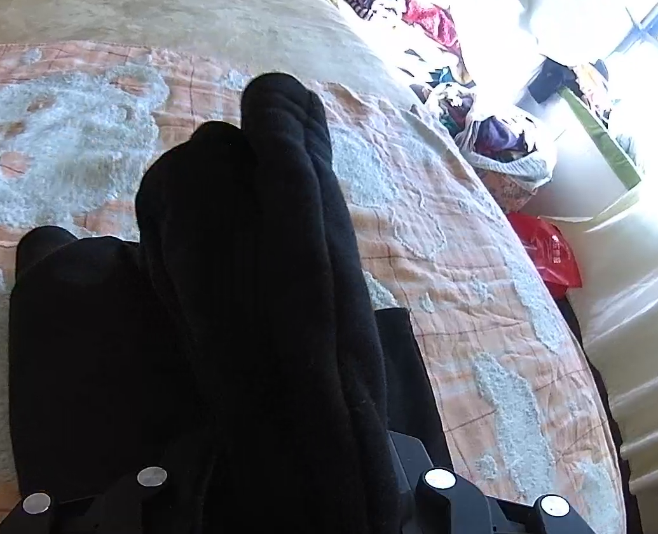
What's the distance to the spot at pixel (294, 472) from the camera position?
About 7.1 cm.
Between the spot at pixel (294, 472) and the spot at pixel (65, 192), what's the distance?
About 25.1 cm.
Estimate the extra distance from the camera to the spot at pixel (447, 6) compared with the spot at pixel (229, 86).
About 89.5 cm.
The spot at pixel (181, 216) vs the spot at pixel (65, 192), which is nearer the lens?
The spot at pixel (181, 216).
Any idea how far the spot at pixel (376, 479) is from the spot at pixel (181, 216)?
About 8.0 cm.
